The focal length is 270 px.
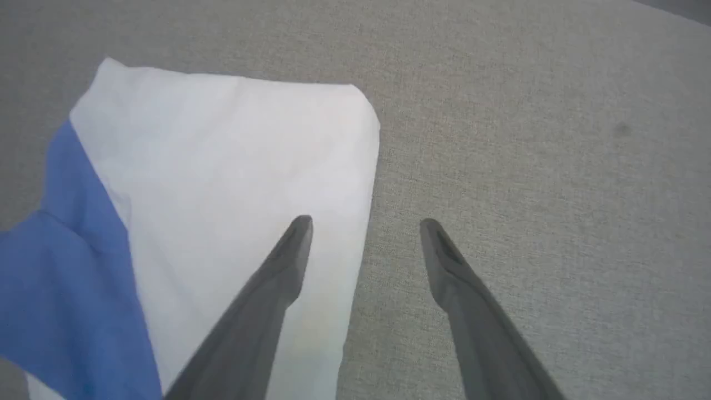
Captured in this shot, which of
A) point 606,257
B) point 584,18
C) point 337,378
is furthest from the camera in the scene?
point 584,18

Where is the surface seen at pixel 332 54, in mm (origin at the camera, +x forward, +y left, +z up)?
(200, 17, 106)

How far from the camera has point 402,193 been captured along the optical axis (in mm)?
166

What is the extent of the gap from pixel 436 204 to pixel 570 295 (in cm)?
9.1

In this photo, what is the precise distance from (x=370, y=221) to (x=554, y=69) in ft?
0.624

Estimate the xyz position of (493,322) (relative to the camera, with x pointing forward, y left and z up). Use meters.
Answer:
(0.064, -0.033, -0.029)

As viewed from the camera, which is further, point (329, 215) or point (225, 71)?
point (225, 71)

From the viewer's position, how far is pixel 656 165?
0.610 ft

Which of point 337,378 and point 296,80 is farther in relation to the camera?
point 296,80

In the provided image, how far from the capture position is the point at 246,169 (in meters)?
0.151

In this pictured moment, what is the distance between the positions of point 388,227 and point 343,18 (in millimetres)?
171

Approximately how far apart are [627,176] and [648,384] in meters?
0.128

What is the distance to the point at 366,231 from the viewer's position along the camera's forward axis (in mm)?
152

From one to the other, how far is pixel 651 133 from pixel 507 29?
13.5cm

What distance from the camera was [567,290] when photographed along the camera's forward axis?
154 mm

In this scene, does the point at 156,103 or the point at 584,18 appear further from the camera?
the point at 584,18

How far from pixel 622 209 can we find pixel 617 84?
10.9 centimetres

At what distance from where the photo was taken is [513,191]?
169mm

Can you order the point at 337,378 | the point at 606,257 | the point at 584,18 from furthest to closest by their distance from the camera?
the point at 584,18 → the point at 606,257 → the point at 337,378

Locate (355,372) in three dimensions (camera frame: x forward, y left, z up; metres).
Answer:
(0.140, 0.000, -0.090)

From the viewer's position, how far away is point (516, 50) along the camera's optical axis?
211 millimetres

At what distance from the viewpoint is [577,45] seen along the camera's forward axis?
0.220 m

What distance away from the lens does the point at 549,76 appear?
203 millimetres
